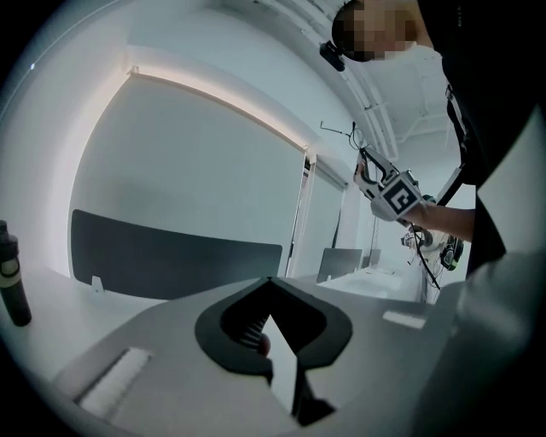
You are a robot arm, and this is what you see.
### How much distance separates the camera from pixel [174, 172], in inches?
18.6 in

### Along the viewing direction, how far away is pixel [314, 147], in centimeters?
90.8 cm

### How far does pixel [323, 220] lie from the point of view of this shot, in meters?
1.161 m

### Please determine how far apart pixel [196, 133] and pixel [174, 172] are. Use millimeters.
218 mm

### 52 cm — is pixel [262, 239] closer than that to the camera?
no

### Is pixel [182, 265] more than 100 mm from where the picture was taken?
yes

